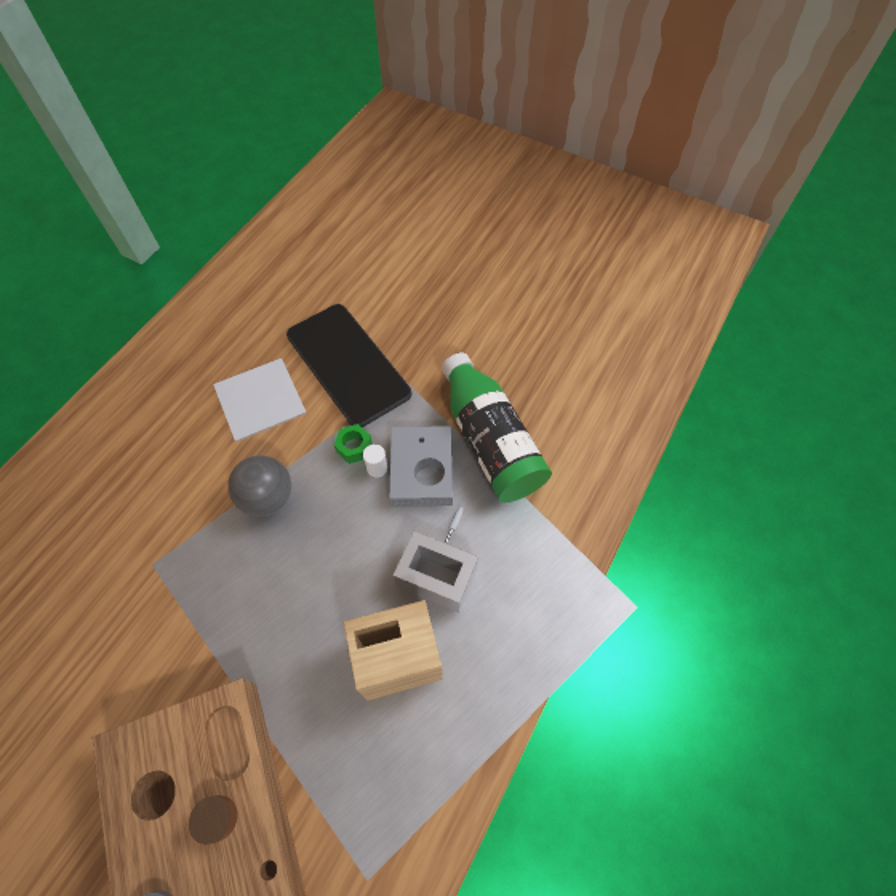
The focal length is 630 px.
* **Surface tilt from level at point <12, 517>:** 0°
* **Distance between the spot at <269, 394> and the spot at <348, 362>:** 8.8 cm
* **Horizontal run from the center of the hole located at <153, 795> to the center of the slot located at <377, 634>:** 19.2 cm
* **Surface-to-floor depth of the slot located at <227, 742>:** 0.6 cm
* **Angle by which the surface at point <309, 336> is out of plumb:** 90°
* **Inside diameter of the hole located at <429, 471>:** 2.9 cm
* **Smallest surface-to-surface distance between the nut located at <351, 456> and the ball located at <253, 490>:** 5.1 cm
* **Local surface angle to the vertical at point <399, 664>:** 90°
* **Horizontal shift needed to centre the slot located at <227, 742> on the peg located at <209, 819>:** 4.9 cm
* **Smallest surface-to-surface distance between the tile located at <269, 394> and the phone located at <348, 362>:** 1.8 cm
